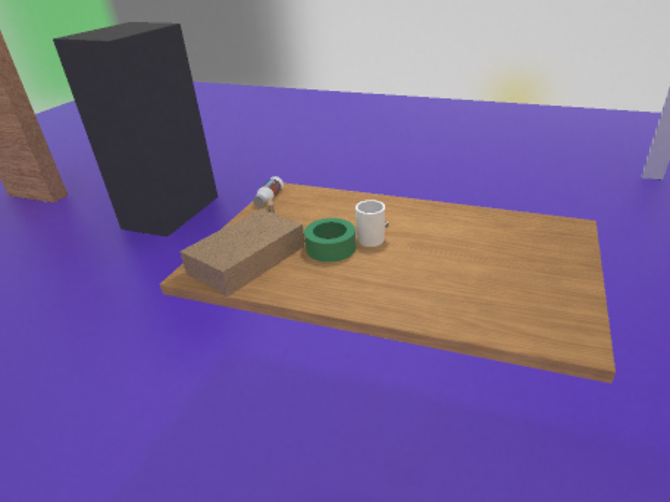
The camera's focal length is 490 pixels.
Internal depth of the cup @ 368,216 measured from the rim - 8.3 cm
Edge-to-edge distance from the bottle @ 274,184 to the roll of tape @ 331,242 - 21.3 cm
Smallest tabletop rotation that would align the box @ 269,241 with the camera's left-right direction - 51°
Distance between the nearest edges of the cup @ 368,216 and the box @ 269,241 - 12.1 cm
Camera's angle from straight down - 58°
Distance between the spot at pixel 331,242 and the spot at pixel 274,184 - 36.7 cm
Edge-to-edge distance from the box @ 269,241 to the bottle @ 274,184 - 10.8 cm
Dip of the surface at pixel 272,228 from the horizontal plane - 0°
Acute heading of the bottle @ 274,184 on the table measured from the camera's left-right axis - 72°
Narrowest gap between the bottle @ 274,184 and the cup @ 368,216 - 28.8 cm
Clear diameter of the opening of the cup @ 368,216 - 5.8 cm
